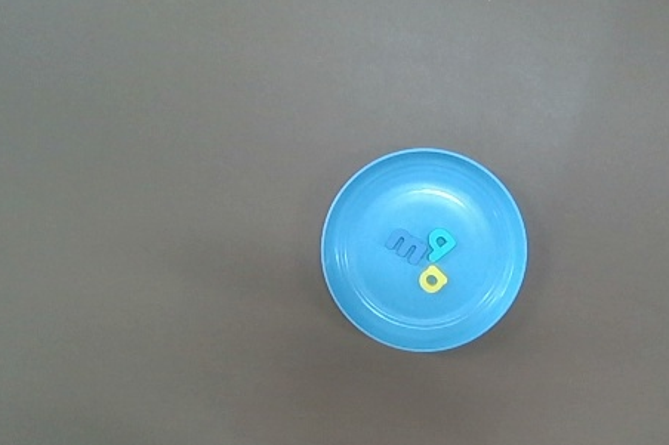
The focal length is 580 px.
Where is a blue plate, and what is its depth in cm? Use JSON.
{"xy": [422, 232], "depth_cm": 56.5}
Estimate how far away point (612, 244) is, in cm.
57.2
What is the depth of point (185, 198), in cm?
56.8
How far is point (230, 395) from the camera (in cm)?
61.0
